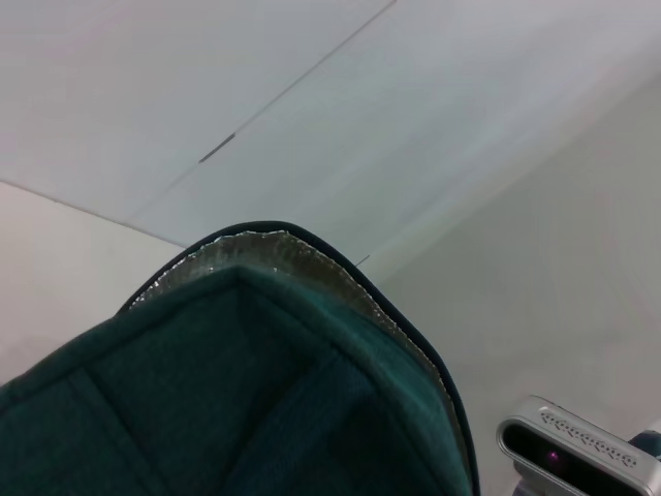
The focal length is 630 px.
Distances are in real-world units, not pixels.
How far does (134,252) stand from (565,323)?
1.261 m

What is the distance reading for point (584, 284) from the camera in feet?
5.230

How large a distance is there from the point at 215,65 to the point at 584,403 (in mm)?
1381

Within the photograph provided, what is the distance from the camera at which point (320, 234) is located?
104.5 cm

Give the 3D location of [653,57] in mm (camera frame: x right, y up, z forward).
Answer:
(708, 417, 1367)

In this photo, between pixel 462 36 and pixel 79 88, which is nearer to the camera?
pixel 79 88

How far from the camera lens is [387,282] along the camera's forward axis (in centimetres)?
172.5

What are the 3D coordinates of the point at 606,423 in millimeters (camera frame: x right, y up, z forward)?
(690, -421, 1551)

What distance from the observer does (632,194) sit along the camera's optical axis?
1.585 meters

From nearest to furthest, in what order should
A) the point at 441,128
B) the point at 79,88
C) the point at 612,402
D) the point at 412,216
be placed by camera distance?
the point at 79,88, the point at 441,128, the point at 412,216, the point at 612,402

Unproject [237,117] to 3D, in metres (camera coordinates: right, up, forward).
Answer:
(-0.083, 0.128, 0.605)

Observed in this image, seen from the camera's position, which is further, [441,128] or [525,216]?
[525,216]

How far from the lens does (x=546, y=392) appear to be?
5.222 ft

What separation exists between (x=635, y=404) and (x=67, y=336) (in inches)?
58.16

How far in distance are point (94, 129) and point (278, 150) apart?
247mm

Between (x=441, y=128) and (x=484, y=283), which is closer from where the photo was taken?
(x=441, y=128)

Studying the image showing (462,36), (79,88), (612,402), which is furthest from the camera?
(612,402)

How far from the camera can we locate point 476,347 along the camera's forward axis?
1648mm

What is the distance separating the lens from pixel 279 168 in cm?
75.2

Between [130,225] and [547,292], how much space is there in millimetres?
1234

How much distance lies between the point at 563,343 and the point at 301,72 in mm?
1237

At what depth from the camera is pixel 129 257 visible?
61.8cm

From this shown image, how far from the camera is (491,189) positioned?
60.75 inches
